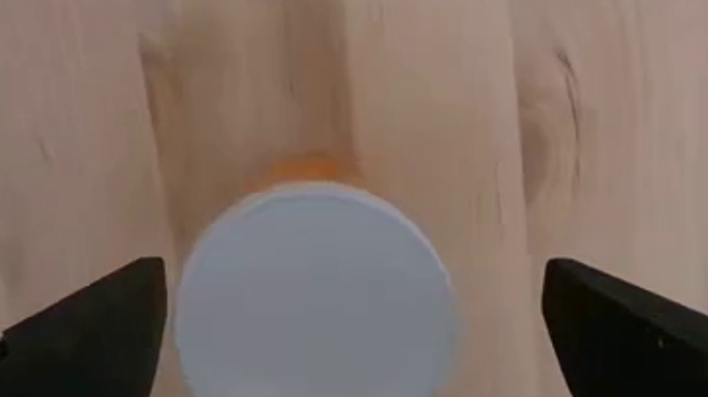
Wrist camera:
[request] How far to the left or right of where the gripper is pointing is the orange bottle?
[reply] 0.9 centimetres left
